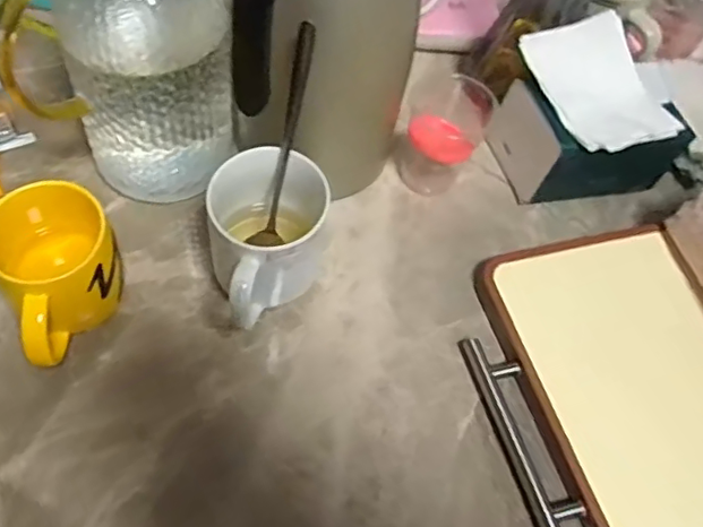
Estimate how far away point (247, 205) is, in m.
0.41
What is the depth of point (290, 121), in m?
0.42
